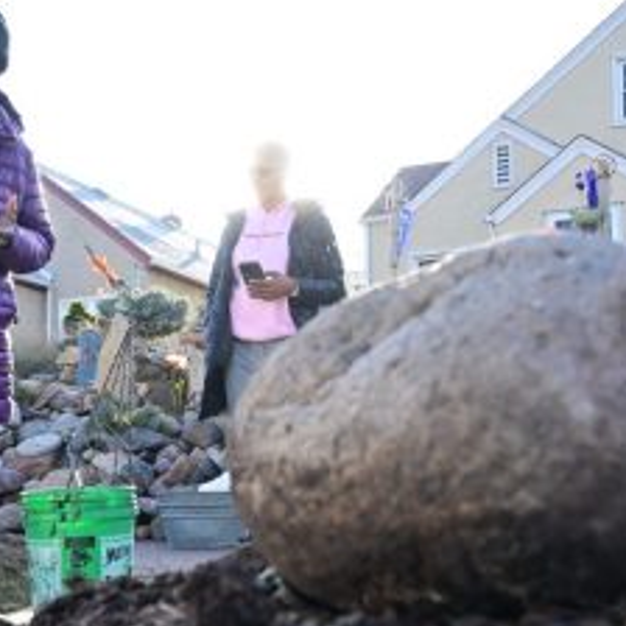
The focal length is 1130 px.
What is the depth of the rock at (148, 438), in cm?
944.9
